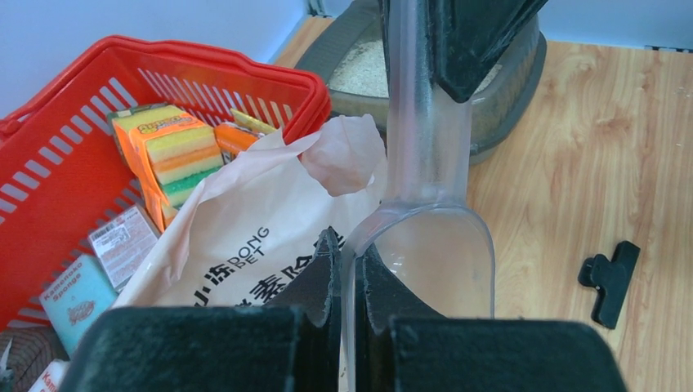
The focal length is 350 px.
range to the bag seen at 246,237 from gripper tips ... 94mm
